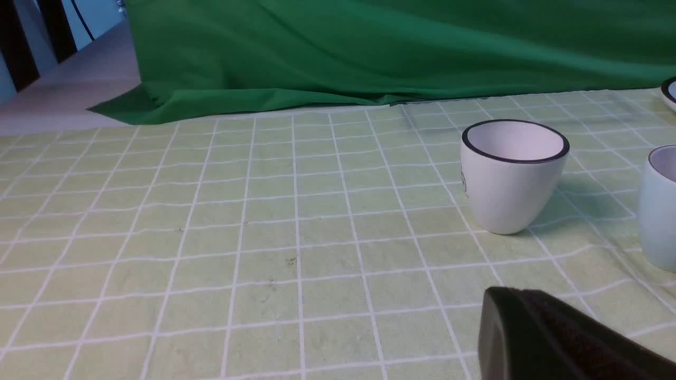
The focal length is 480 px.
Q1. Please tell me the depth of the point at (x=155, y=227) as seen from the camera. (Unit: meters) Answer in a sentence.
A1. It's about 0.410 meters away.

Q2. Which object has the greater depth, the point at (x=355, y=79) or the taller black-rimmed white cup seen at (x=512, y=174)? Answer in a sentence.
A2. The point at (x=355, y=79) is deeper.

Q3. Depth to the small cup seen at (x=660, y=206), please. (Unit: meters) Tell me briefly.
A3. Depth: 0.316 meters.

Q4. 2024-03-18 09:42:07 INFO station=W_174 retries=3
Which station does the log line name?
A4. W_174

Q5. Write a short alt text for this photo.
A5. Cups on a pale checked tabletop

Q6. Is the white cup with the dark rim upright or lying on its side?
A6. It is standing upright.

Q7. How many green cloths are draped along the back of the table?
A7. There is one green cloth.

